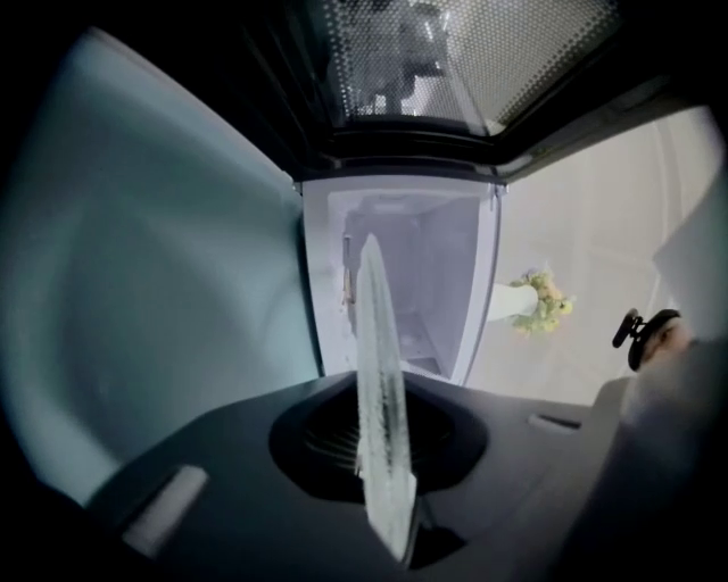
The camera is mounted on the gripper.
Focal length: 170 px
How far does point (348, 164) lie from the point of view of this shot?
It's 133 mm away.
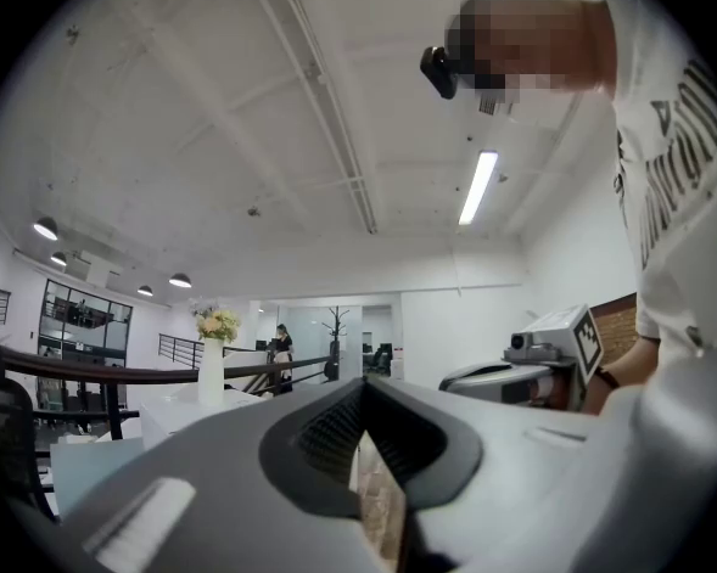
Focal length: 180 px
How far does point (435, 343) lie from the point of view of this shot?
It's 2895 mm away.
